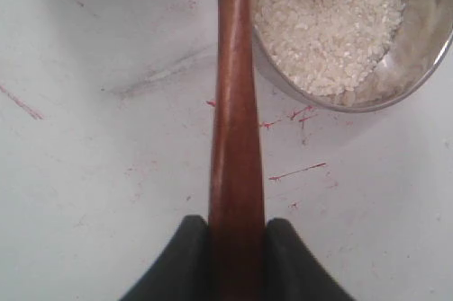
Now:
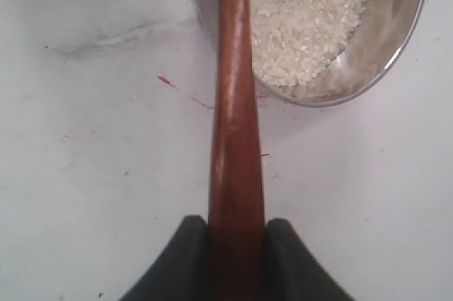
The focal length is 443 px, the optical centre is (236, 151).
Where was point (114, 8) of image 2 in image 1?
[159, 44]
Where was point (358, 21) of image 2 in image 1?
[400, 18]
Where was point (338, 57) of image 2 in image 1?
[384, 57]
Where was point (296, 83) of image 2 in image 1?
[344, 89]
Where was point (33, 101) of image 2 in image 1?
[96, 140]
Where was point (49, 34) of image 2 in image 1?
[104, 77]
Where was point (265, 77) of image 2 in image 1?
[310, 89]
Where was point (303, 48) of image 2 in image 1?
[346, 54]
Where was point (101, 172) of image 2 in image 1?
[164, 199]
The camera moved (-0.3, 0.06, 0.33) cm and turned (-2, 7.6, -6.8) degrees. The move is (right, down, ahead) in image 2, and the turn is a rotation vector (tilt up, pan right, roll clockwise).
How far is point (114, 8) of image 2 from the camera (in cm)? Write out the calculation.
In image 1: (159, 44)
Lens distortion: small
Without the rotation = (159, 44) rotated by (2, -7.6, 6.8) degrees = (111, 12)
Disparity in y = 12 - 8 = 4 px, too small to triangulate
Estimated depth ~ 24.2 cm
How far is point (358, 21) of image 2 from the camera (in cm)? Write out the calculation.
In image 1: (400, 18)
Lens distortion: small
Without the rotation = (400, 18) rotated by (2, -7.6, 6.8) degrees = (352, 23)
Disparity in x = 352 - 358 = -6 px, too small to triangulate
Estimated depth ~ 27.0 cm
